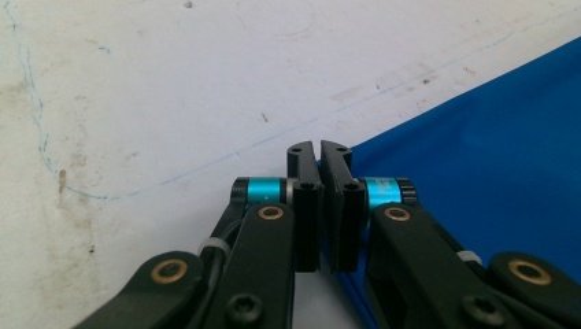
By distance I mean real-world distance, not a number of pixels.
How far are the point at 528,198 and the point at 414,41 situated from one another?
11.3cm

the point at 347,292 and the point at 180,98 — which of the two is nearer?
the point at 347,292

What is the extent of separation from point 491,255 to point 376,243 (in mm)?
60

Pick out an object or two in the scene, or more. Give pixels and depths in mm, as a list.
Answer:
- cloth (480,170): 130 mm

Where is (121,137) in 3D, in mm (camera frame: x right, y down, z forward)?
(-75, -12, 130)

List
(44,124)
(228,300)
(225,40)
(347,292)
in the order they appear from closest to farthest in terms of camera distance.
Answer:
(228,300)
(347,292)
(44,124)
(225,40)

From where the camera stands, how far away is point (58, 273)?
10.0cm

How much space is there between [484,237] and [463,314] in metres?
0.076

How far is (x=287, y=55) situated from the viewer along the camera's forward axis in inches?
6.63

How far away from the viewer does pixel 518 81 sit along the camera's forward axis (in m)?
0.170

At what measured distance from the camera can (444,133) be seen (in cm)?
14.3

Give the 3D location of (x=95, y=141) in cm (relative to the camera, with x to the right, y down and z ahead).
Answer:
(-8.5, -1.0, 12.8)

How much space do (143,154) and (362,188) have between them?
0.315 feet

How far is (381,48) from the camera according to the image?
17.9 centimetres

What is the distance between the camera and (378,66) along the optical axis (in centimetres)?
17.1

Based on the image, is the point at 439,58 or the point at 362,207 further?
the point at 439,58

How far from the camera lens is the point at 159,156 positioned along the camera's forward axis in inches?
5.01

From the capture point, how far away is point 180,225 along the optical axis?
113 mm
